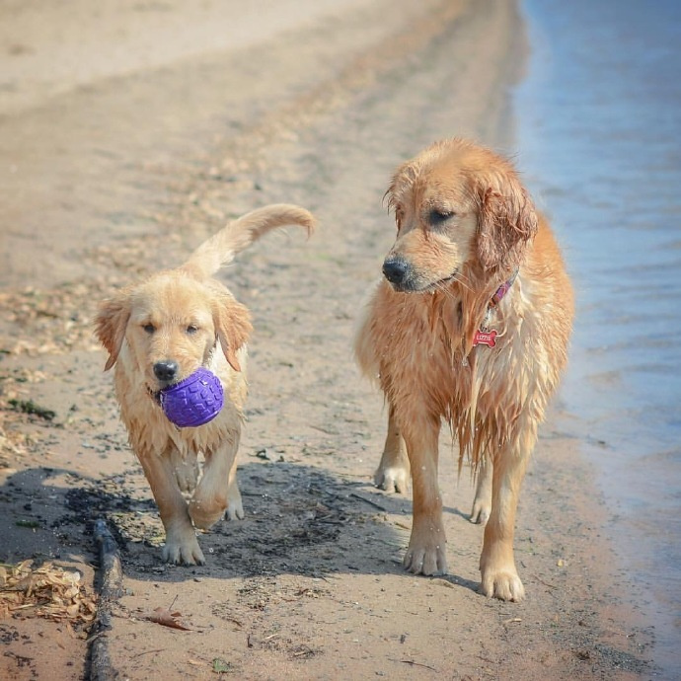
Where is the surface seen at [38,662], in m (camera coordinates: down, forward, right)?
(1.18, 3.98, -1.10)

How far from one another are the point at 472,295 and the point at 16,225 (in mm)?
6431

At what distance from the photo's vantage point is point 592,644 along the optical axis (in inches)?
177

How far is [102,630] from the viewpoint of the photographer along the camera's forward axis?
418cm

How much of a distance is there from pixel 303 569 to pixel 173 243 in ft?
17.3

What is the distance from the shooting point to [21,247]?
9.43m

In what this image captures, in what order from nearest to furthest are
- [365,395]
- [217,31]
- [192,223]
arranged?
[365,395] < [192,223] < [217,31]

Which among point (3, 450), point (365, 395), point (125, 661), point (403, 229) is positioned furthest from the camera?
point (365, 395)

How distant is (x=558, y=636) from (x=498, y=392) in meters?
1.07

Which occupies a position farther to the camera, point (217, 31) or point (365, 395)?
point (217, 31)

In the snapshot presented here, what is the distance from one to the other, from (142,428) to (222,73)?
14.1m

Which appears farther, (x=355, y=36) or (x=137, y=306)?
(x=355, y=36)

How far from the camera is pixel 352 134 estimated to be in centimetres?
1534

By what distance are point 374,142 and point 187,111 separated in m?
2.71

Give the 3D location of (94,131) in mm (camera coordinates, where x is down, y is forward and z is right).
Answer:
(-2659, 13852, -3136)

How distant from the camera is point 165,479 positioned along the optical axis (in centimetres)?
506

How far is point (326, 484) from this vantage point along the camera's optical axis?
19.1ft

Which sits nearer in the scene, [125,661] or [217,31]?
[125,661]

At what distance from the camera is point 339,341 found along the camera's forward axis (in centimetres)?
788

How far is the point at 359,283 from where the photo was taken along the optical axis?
9.04m

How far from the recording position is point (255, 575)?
4832 mm

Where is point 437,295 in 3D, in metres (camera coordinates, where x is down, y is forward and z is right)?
(-0.20, 4.81, 0.43)

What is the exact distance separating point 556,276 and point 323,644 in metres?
1.97
